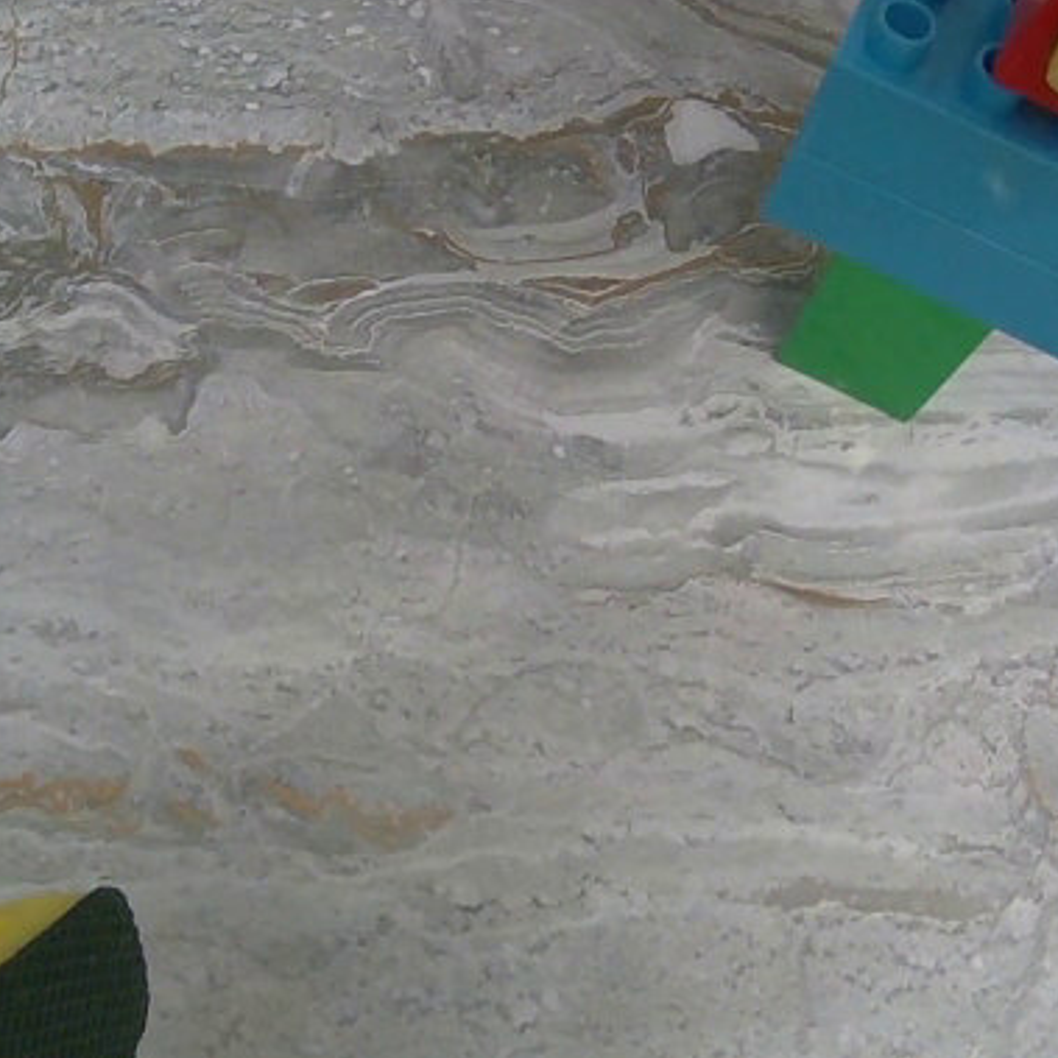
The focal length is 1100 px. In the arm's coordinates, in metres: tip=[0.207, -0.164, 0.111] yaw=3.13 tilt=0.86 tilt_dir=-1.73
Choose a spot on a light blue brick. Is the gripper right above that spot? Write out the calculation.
Light blue brick: at (911, 115)
Going straight down, the gripper lands at: (515, 979)
Error right in the picture ≈ 0.050 m
Error up in the picture ≈ 0.120 m
Picture right, in the arm's axes = (cos(yaw), sin(yaw)) = (cos(3.13), sin(3.13)) = (-1.000, 0.012)
Picture up, in the arm's axes = (-sin(yaw), cos(yaw)) = (-0.012, -1.000)
Move = error right × picture right + error up × picture up = 0.050 × (-1.000, 0.012) + 0.120 × (-0.012, -1.000) = (-0.051, -0.119) m
New position = tip + move = (0.207, -0.164) + (-0.051, -0.119) = (0.156, -0.283) m
Distance to move = √((-0.051)² + (-0.119)²) = 0.129 m
Lined up (within 0.02 m)? 0.129 ≥ 0.02, so no
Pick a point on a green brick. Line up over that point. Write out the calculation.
Green brick: at (869, 339)
Going straight down, the gripper lands at: (515, 979)
Error right in the picture ≈ 0.065 m
Error up in the picture ≈ 0.117 m
Picture right, in the arm's axes = (cos(yaw), sin(yaw)) = (cos(3.13), sin(3.13)) = (-1.000, 0.012)
Picture up, in the arm's axes = (-sin(yaw), cos(yaw)) = (-0.012, -1.000)
Move = error right × picture right + error up × picture up = 0.065 × (-1.000, 0.012) + 0.117 × (-0.012, -1.000) = (-0.066, -0.116) m
New position = tip + move = (0.207, -0.164) + (-0.066, -0.116) = (0.141, -0.280) m
Distance to move = √((-0.066)² + (-0.116)²) = 0.133 m
Already lined up (within 0.02 m)? 0.133 ≥ 0.02, so no
